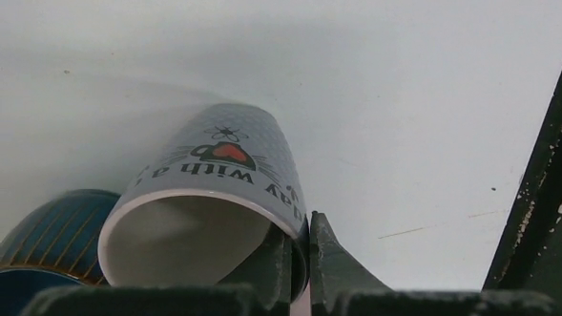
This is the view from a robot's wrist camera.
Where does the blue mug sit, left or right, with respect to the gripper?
left
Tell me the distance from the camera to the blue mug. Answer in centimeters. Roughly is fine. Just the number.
17
